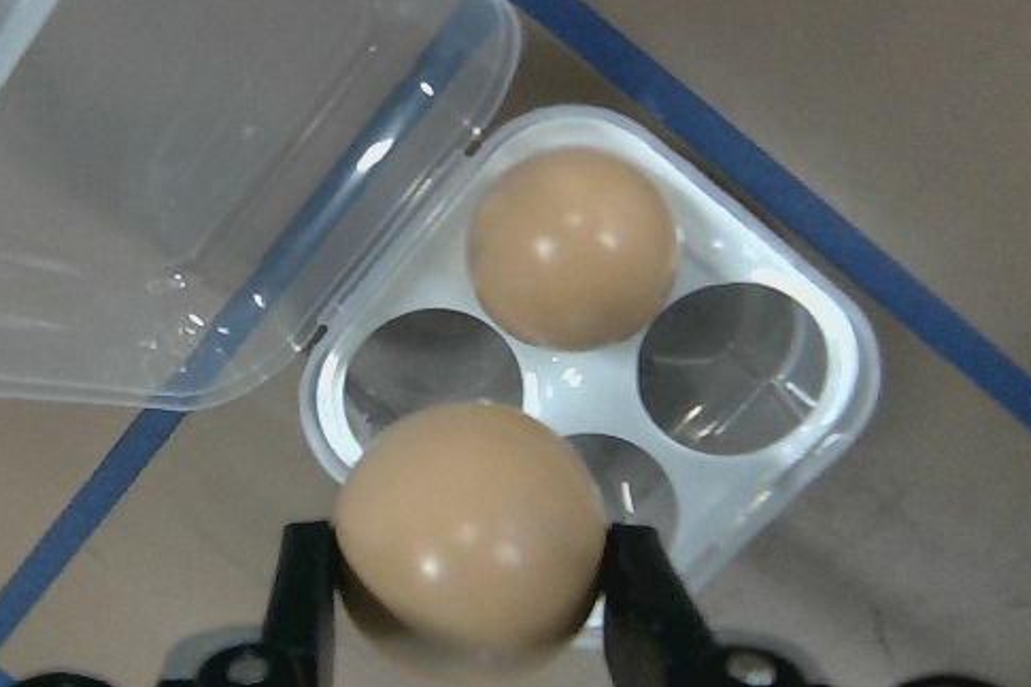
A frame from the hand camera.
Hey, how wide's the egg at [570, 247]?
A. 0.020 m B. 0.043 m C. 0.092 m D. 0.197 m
B
